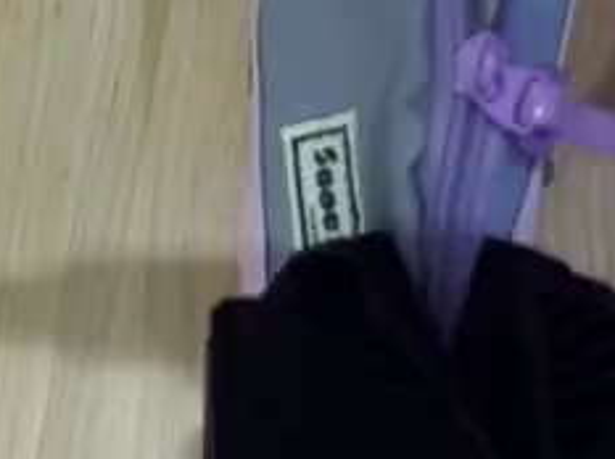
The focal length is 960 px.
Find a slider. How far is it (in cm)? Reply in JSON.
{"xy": [529, 106], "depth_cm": 18.2}
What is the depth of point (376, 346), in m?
0.16
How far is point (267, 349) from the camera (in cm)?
15.4
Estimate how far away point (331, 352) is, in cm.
15.3
